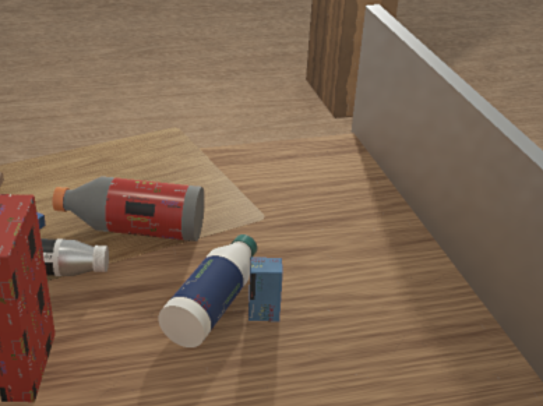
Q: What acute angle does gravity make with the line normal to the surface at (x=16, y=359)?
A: Around 90°
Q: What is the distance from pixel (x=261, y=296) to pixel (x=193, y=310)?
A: Around 8.3 cm
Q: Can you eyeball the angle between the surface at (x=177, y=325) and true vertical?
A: Around 0°
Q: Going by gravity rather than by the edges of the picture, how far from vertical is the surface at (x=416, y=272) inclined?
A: Around 90°
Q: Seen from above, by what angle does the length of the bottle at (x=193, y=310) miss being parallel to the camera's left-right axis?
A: Around 67°
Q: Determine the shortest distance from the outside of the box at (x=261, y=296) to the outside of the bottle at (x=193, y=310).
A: Around 0.9 cm
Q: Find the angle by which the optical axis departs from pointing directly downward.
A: Around 57°
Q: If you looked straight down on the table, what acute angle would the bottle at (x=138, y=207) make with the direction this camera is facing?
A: Around 85°
